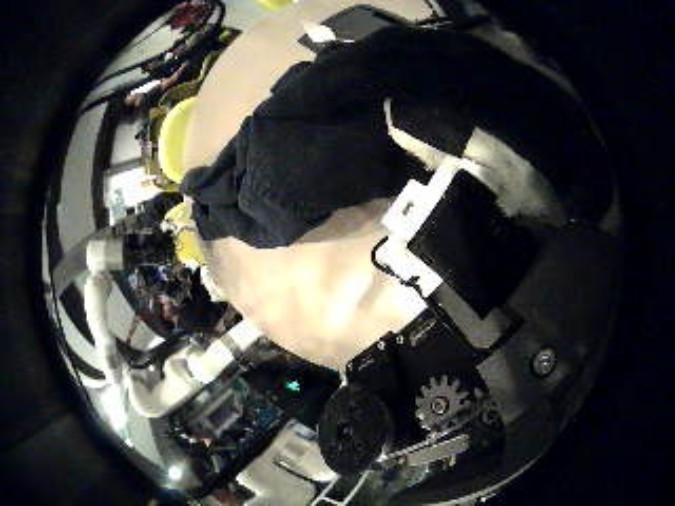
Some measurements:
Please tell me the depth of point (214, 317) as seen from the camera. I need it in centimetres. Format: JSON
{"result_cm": 124}
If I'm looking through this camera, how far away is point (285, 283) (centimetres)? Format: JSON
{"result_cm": 29}
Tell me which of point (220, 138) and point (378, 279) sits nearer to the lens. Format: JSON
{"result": "point (378, 279)"}
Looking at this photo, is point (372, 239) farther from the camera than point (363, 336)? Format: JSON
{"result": false}
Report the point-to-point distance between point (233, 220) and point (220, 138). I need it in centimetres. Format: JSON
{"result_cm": 20}
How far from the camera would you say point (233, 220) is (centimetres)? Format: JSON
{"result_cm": 26}
